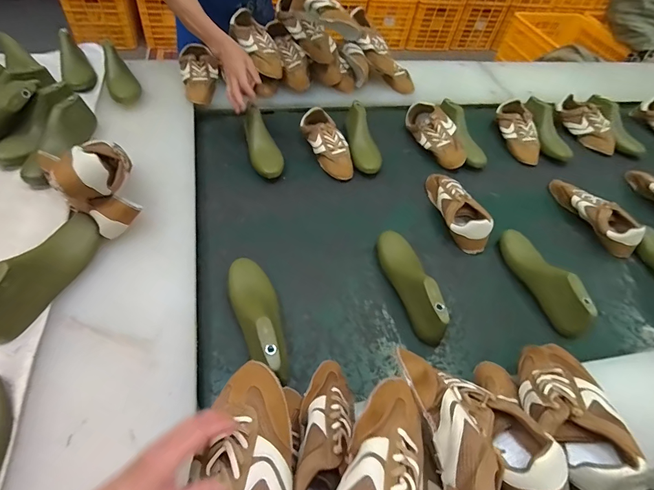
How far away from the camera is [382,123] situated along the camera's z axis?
1.132 metres

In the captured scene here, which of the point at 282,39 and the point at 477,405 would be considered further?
the point at 282,39

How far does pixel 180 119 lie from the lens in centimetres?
95.4

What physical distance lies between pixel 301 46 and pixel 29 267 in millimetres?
898

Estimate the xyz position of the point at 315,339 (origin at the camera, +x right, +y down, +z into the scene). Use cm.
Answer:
(-2.3, 17.2, 66.7)

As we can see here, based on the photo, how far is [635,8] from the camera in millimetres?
1754

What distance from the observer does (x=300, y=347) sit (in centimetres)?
65.0

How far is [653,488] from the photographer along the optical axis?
1.343 feet

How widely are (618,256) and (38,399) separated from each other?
115.7 centimetres

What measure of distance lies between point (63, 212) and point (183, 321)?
13.75 inches

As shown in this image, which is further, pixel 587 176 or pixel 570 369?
pixel 587 176

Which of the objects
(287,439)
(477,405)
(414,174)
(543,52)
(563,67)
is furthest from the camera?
(543,52)

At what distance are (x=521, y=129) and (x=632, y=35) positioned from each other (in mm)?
1177

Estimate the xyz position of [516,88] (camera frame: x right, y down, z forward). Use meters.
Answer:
(0.627, -0.520, 1.255)

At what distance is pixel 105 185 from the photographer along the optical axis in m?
0.617

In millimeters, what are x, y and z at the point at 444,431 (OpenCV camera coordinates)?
(126, 204, 406)

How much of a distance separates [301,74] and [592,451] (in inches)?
41.36

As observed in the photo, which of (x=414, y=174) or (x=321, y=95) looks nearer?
(x=414, y=174)

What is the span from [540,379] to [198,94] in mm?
1011

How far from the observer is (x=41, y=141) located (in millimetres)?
759

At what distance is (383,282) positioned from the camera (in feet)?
2.521

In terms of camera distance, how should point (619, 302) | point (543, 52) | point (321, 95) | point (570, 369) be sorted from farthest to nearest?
point (543, 52)
point (321, 95)
point (619, 302)
point (570, 369)

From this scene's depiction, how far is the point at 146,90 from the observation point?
3.212ft
